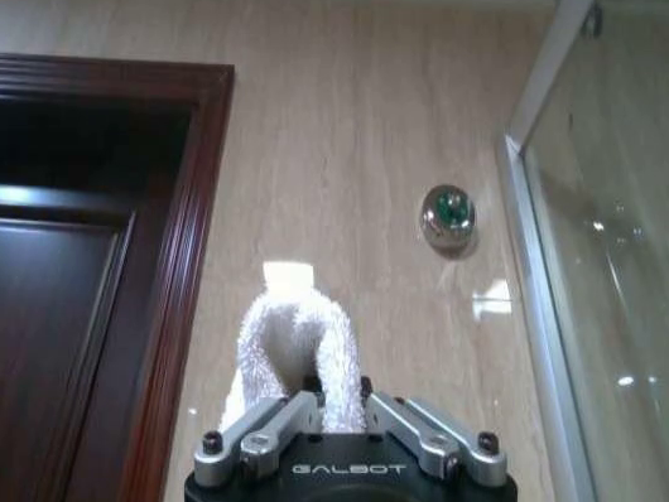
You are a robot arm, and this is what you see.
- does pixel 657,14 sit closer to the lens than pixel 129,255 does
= Yes.
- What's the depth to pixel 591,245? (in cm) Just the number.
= 58.8
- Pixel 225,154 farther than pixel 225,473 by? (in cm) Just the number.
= 61.5
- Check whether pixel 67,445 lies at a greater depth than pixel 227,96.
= No.
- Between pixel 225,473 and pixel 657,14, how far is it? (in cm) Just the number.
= 58.3
